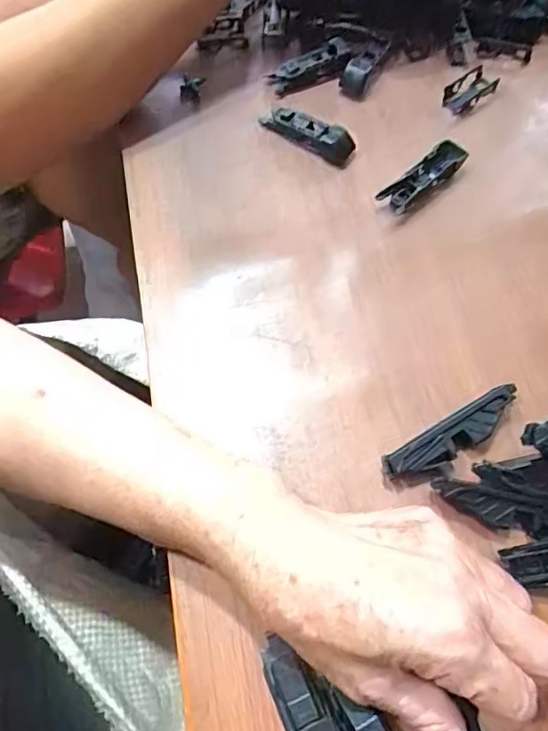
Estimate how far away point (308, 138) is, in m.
0.369
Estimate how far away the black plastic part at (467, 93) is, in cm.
39.7
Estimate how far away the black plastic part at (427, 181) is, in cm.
36.1
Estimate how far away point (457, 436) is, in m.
0.278
